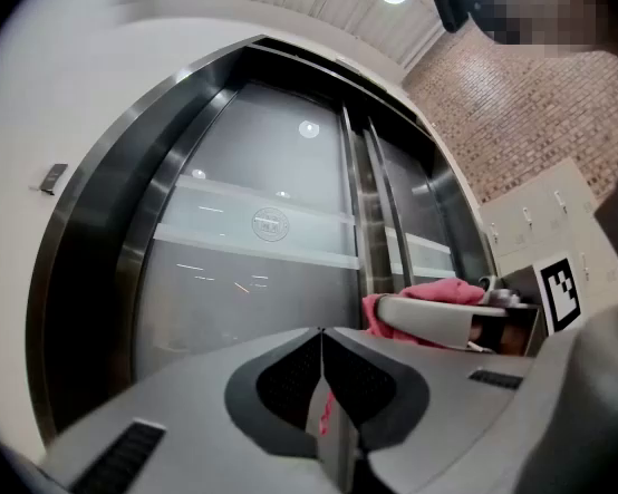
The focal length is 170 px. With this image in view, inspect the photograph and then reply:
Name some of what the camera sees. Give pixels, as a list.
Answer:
- brick wall (528, 110)
- cloth (454, 290)

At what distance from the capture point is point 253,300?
46.6 centimetres

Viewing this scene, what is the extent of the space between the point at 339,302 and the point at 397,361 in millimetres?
518

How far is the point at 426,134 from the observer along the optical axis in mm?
1157

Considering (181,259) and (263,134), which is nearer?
(181,259)

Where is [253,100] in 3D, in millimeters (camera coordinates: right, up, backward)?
(-325, 859, -779)

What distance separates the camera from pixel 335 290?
0.566 metres

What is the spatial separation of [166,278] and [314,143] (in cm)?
88.1

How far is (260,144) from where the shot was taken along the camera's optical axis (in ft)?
2.222

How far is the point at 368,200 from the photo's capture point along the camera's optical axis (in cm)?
70.3

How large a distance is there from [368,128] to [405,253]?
0.883 meters

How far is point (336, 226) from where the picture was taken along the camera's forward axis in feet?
2.172

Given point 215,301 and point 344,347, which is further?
point 215,301

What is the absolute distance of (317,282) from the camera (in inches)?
21.77

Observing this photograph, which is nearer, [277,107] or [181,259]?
[181,259]

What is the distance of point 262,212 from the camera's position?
0.571m

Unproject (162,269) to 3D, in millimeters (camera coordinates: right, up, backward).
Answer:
(-423, -64, -394)

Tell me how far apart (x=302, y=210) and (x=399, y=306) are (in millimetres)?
551
